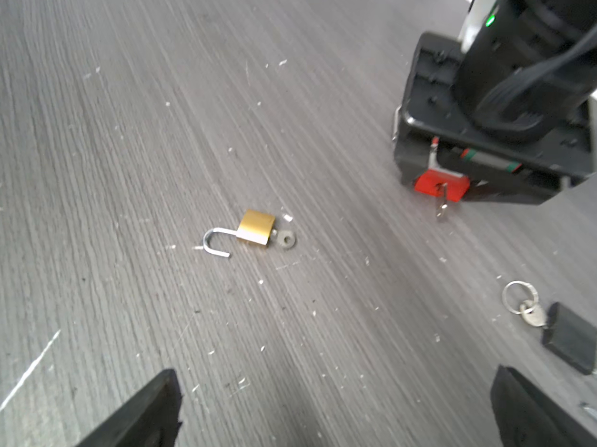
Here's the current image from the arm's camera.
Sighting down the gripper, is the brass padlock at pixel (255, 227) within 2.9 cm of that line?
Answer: No
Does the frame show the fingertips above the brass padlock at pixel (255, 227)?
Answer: No
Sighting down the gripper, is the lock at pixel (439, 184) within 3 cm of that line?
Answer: No
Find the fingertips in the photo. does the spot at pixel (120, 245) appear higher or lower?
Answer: Higher
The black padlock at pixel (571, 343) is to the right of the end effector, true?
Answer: Yes
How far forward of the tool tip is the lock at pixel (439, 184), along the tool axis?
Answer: 16.9 cm
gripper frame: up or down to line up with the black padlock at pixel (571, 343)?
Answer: Down
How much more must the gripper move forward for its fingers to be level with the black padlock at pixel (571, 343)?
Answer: 8.0 cm
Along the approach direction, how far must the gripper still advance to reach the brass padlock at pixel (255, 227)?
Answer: 11.7 cm
